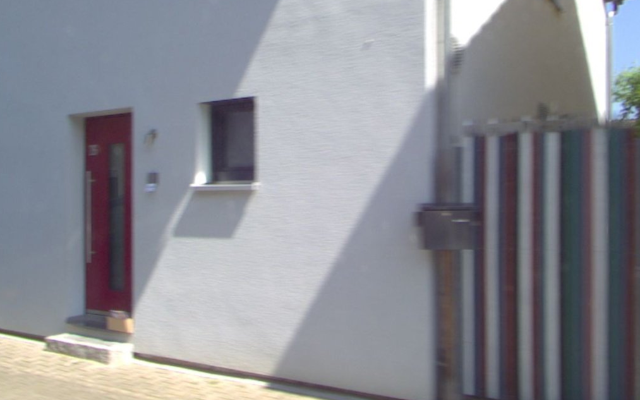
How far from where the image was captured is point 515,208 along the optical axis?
4449 millimetres

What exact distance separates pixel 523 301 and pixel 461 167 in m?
1.03

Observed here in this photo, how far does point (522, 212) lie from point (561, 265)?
0.43 meters

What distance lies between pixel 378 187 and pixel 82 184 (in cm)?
368

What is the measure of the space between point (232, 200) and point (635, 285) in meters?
3.22

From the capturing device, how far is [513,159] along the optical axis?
14.6 ft

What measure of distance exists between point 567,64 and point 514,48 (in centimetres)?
301

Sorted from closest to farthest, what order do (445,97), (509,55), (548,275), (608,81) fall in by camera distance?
(548,275), (445,97), (509,55), (608,81)

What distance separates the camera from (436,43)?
14.9ft

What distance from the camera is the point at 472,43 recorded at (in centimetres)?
524

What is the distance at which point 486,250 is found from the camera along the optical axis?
4532 mm

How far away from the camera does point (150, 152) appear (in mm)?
6026

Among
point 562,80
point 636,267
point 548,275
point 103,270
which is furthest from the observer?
point 562,80

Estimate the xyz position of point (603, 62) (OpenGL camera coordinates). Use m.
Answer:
(5.54, 2.59, -12.14)

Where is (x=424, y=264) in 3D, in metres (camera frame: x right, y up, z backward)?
(0.76, -0.45, -4.50)

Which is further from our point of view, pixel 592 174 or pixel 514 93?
pixel 514 93

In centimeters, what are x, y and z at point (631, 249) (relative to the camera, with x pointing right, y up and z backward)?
(203, -31, -404)

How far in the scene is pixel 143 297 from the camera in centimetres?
603

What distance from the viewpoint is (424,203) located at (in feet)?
14.9

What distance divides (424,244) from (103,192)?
3768 millimetres

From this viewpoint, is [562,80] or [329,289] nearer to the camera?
[329,289]

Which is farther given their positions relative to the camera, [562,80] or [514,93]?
[562,80]

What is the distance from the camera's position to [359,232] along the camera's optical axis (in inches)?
189
